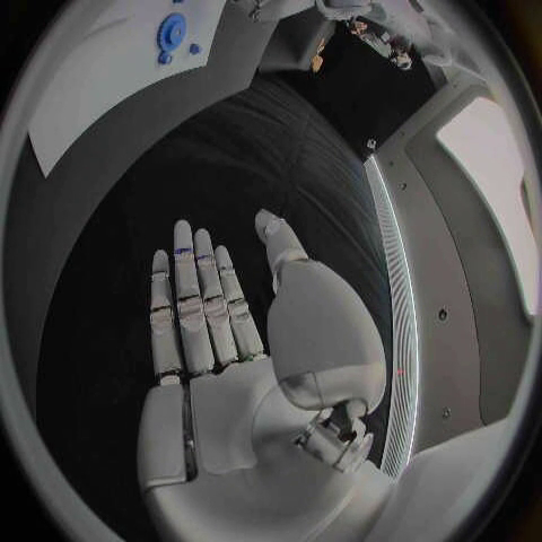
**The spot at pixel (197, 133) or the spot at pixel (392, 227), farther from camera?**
The spot at pixel (392, 227)

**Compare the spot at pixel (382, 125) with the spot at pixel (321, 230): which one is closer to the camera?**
The spot at pixel (321, 230)

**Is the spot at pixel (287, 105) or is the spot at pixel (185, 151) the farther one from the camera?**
The spot at pixel (287, 105)

